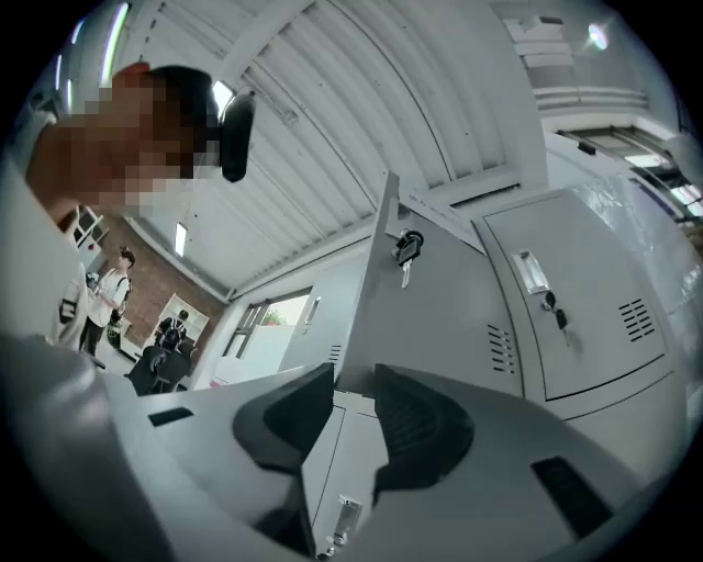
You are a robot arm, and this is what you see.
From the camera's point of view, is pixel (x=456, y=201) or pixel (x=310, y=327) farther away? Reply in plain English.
Pixel (x=456, y=201) lies farther out.
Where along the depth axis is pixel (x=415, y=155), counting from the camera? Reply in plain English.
Close to 111.5 cm.
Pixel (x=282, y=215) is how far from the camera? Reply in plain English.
Approximately 187.4 cm.
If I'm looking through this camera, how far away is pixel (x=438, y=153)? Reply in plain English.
I'd estimate 105.0 cm.
